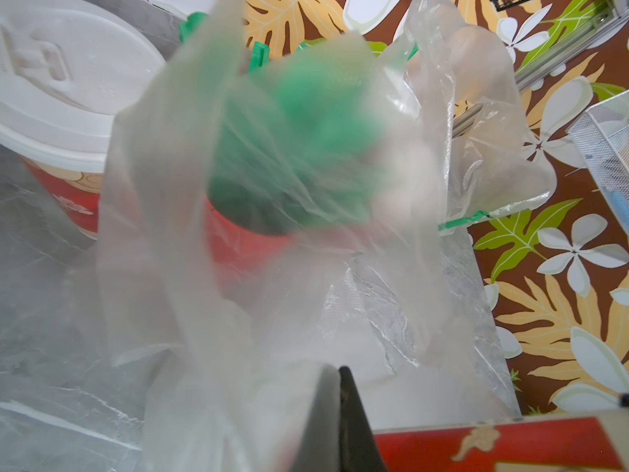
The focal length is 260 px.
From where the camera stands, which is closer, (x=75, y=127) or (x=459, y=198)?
(x=75, y=127)

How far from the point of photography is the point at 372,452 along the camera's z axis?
60 millimetres

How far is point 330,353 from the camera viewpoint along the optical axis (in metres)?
0.35

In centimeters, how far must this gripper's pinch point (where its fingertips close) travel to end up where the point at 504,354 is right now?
72.2

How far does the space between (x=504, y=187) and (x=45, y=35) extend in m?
0.32

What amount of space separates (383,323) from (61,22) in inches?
16.91

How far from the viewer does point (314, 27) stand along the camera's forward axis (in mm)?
452

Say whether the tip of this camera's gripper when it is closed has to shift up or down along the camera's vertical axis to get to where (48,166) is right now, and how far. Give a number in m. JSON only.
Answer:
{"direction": "up", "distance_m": 0.083}

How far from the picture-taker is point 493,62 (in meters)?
0.23

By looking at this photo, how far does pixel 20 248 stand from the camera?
243 millimetres

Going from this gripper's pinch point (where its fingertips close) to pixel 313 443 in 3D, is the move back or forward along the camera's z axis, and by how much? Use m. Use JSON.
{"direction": "back", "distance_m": 0.032}

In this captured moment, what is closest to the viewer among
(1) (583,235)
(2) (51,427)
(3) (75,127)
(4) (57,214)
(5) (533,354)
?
(3) (75,127)

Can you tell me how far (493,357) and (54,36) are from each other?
0.73 meters

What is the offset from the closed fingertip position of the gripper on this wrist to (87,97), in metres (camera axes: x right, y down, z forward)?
(-0.115, -0.112, 0.039)

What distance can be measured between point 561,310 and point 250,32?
30.92 inches

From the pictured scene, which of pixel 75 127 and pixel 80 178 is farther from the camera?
pixel 80 178

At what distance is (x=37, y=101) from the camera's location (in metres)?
0.12

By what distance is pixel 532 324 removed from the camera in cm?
56.4

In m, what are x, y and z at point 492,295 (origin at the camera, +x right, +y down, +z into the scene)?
(0.455, 0.141, 0.640)

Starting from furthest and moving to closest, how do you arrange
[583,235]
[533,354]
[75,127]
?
[533,354], [583,235], [75,127]

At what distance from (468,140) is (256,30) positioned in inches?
15.53

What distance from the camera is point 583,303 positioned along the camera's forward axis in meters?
0.49

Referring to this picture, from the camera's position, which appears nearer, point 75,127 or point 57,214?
point 75,127

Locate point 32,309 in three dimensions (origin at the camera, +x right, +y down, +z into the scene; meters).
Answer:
(-0.229, 0.056, 0.235)

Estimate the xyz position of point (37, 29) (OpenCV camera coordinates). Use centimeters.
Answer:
(-12.9, -9.0, 13.3)

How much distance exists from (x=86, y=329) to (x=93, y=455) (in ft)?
0.30

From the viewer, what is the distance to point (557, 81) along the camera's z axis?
54.4cm
